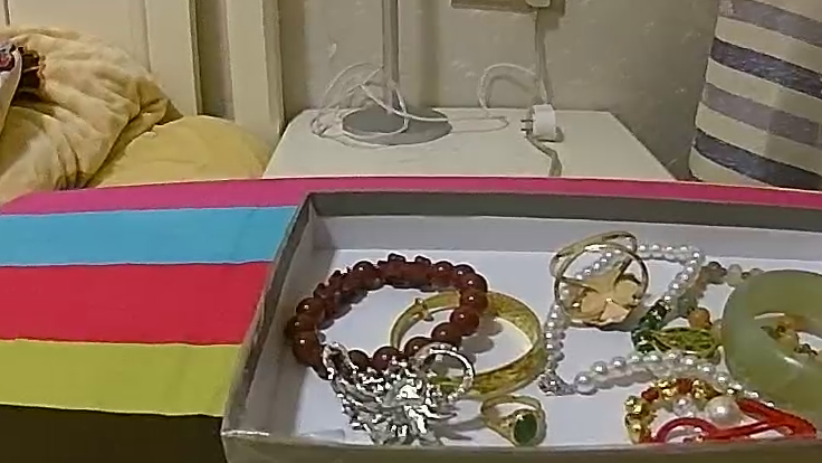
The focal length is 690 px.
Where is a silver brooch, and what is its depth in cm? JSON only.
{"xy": [392, 404], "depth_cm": 23.2}
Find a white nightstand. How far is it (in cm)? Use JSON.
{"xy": [486, 141], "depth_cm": 89.9}
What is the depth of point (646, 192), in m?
0.408
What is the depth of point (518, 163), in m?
0.827
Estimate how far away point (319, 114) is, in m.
1.027
